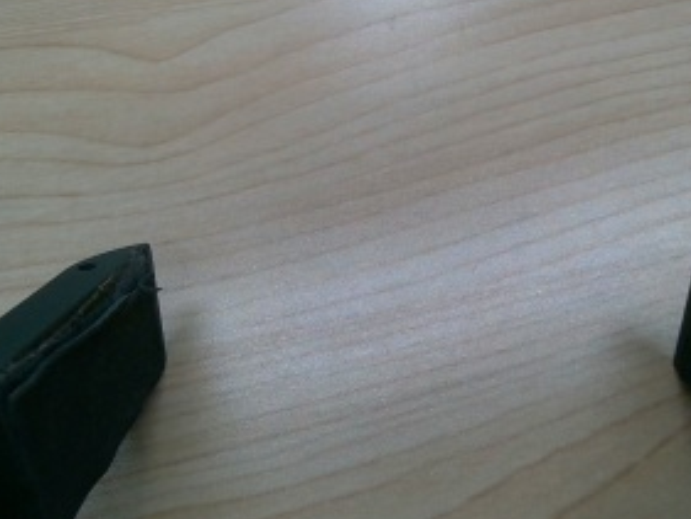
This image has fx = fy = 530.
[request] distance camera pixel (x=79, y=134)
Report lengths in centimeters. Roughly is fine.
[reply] ~12 centimeters.
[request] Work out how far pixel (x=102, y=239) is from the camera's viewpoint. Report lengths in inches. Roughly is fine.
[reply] ~4 inches.
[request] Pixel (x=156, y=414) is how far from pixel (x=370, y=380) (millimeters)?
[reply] ~37 millimeters.
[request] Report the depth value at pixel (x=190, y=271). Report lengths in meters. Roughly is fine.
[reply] ~0.10 meters.
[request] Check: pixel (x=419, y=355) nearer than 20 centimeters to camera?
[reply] Yes.
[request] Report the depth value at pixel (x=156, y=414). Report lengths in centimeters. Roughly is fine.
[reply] ~9 centimeters.
